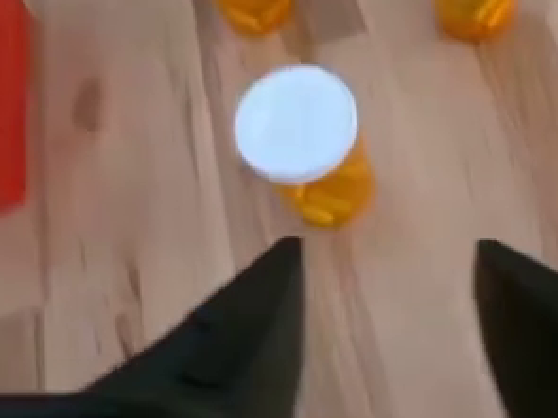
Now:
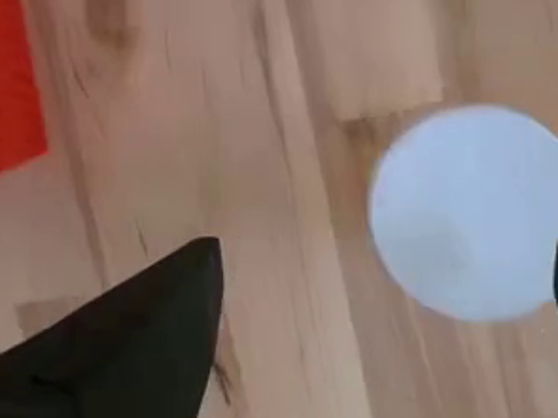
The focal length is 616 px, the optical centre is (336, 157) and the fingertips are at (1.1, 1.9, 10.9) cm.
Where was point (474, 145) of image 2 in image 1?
[295, 89]
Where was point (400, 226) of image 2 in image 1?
[257, 139]
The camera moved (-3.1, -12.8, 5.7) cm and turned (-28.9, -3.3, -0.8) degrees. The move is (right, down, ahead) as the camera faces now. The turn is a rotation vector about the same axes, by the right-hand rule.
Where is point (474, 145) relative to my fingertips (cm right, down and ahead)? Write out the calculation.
Same point in image 1: (295, 89)
Lens distortion: small
With the camera's turn undone = (295, 89) rotated by (28.9, 3.3, 0.8) degrees = (330, -277)
Disparity in y = -277 - 145 = -422 px
Pixels from centre = -277 - 157 = -434 px
Depth = (focal length × move down - pixels from centre × move ahead) / disparity = (616 × (-12.8) - (-434) × 5.7) / (-422) = (-7884.8 - (-2473.8)) / (-422) = -5411 / (-422) = 12.8 cm
Right of the camera = (x - centre x) × depth / focal length = (474 - 336) × 12.8 / 616 = 2.9 cm
Down from the camera = (y - centre y) × depth / focal length = (145 - 157) × 12.8 / 616 = -0.2 cm
Offset = (right, down, depth) - fingertips = (2.9, -0.2, 12.8) - (1.1, 1.9, 10.9) = (1.8, -2.1, 1.9) cm
Between the fingers? no
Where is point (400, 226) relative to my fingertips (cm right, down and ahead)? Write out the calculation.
Same point in image 1: (257, 139)
Lens distortion: small
With the camera's turn undone = (257, 139) rotated by (28.9, 3.3, 0.8) degrees = (287, -207)
Disparity in y = -207 - 226 = -433 px
Pixels from centre = -207 - 157 = -364 px
Depth = (focal length × move down - pixels from centre × move ahead) / disparity = (616 × (-12.8) - (-364) × 5.7) / (-433) = (-7884.8 - (-2074.8)) / (-433) = -5810 / (-433) = 13.4 cm
Right of the camera = (x - centre x) × depth / focal length = (400 - 336) × 13.4 / 616 = 1.4 cm
Down from the camera = (y - centre y) × depth / focal length = (226 - 157) × 13.4 / 616 = 1.5 cm
Offset = (right, down, depth) - fingertips = (1.4, 1.5, 13.4) - (1.1, 1.9, 10.9) = (0.3, -0.4, 2.5) cm
Between the fingers? no
